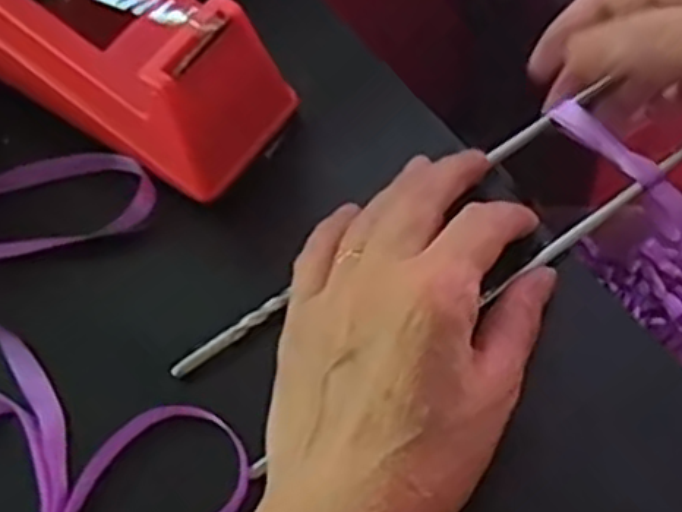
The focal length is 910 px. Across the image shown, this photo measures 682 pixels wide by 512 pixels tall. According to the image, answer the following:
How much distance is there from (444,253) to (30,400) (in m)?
0.168

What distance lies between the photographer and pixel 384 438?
27.5cm

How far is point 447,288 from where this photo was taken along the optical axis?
288 mm

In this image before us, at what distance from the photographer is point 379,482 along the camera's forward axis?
27.1 cm

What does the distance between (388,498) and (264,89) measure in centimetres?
17.4

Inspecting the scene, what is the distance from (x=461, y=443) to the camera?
281 millimetres

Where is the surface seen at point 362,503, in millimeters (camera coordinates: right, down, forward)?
(7, 75, 270)

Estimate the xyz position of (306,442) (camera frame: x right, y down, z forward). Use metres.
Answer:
(-0.011, 0.060, 0.289)

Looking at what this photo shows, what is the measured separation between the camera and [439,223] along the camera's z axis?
0.322 metres

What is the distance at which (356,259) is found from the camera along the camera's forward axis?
319 mm

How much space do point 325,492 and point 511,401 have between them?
0.232 feet

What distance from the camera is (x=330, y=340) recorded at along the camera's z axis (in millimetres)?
301

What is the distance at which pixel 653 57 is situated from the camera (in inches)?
13.33

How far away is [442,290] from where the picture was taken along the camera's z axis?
0.287 metres

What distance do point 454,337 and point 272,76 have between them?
0.141m

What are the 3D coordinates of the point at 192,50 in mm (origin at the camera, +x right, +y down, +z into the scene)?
(-51, -72, 337)
